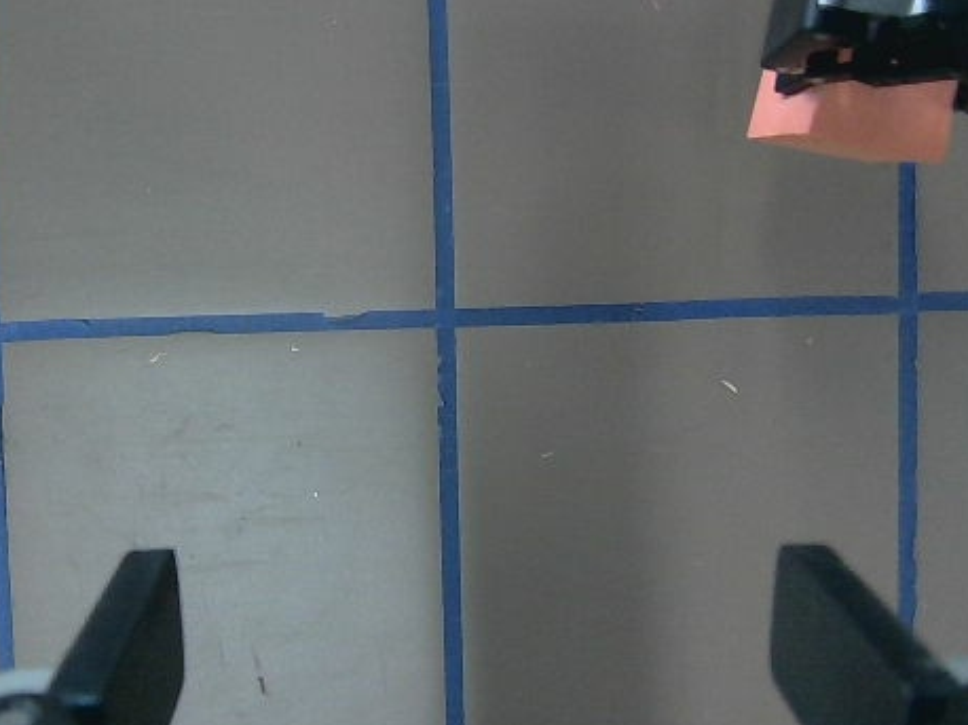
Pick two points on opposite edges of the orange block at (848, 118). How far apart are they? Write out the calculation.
Real span ≈ 7.6 cm
Edges: (754, 114), (952, 123)
Apparent span = √((952 − 754)² + (123 − 114)²) = 198 px
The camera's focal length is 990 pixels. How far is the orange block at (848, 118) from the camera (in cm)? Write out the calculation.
Distance = focal length × real span / apparent span = 990 × 7.6 / 198 = 38.0 cm
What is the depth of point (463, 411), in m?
0.522
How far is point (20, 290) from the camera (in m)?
0.521
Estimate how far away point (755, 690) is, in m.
0.528
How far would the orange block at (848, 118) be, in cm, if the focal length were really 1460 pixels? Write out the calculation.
Distance = focal length × real span / apparent span = 1460 × 7.6 / 198 = 56.0 cm
